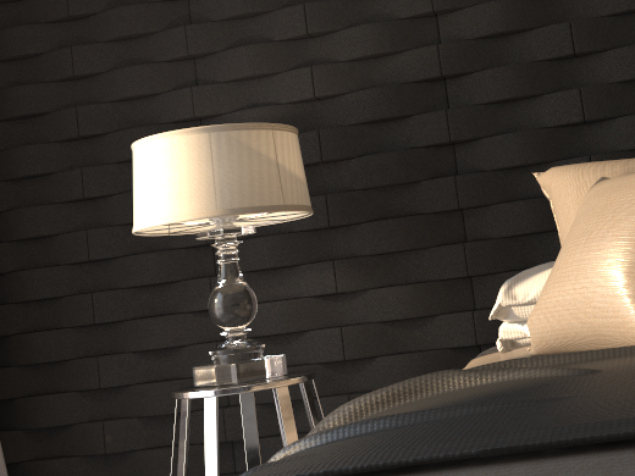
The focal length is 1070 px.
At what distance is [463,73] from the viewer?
315 cm

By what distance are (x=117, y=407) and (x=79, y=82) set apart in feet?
3.44

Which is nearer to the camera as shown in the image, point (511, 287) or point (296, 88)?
point (511, 287)

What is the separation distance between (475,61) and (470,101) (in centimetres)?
12

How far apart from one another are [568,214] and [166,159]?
0.98m

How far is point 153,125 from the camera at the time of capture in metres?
3.48

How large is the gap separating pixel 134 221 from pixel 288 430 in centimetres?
65

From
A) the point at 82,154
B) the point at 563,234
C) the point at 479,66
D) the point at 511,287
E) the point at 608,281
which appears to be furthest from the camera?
the point at 82,154

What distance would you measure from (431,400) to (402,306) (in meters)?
1.57

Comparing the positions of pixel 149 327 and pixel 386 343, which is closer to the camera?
pixel 386 343

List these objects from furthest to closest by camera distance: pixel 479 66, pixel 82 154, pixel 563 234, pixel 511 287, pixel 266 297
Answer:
pixel 82 154, pixel 266 297, pixel 479 66, pixel 511 287, pixel 563 234

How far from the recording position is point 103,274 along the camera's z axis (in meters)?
3.53

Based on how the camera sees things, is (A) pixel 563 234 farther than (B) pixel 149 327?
No

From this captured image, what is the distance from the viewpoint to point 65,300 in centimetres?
355

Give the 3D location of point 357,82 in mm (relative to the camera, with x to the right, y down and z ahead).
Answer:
(121, -475, 3262)

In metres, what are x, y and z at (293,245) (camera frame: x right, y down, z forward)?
(-0.07, 0.02, 3.30)

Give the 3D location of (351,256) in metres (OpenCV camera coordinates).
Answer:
(0.10, 0.06, 3.27)

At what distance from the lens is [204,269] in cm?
342

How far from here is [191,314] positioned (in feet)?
11.2

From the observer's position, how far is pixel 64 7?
3556 mm

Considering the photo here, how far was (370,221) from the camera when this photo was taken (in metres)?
3.25

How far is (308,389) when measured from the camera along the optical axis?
108 inches

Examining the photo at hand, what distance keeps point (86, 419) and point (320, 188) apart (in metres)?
1.04
